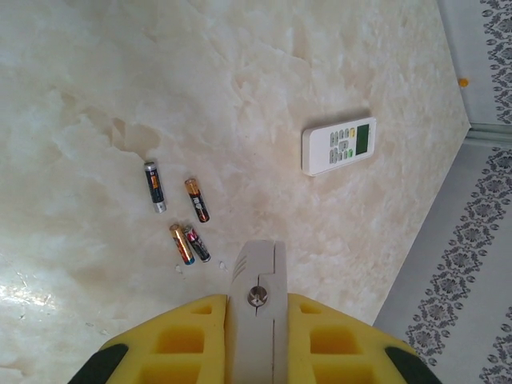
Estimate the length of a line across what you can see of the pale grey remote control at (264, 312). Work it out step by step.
Physical size ≈ 1.5 cm
Opposite edges: (226, 312), (287, 312)
Apparent size = 287 - 226 = 61 px
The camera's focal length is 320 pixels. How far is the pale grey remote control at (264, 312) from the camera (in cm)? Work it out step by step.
Distance = focal length * physical size / apparent size = 320 * 1.5 / 61 = 7.9 cm
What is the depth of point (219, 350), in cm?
6.4
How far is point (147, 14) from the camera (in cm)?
22.8
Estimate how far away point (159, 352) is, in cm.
6.8
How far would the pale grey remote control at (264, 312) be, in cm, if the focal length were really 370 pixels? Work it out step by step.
Distance = focal length * physical size / apparent size = 370 * 1.5 / 61 = 9.1 cm
